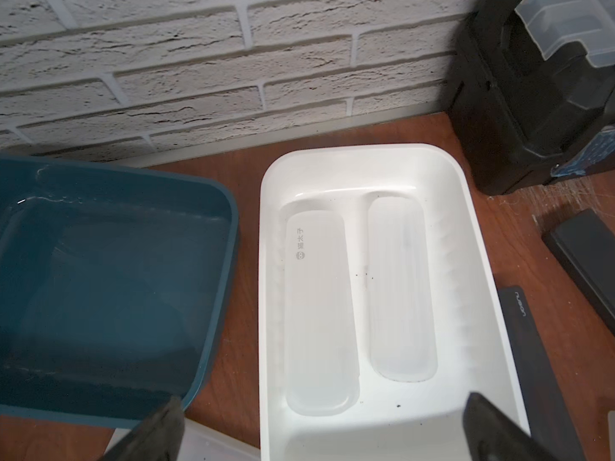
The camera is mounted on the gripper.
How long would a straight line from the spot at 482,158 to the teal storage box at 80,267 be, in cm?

About 56.1 centimetres.

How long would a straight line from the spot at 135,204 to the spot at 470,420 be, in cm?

About 44.9 centimetres.

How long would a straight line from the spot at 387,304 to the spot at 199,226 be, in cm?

About 27.3 centimetres.

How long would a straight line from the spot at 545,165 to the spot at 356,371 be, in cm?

About 30.8 centimetres.

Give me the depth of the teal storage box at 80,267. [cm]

It's roughly 40.0 centimetres from the lens.

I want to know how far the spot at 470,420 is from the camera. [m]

Looks like 0.084 metres.

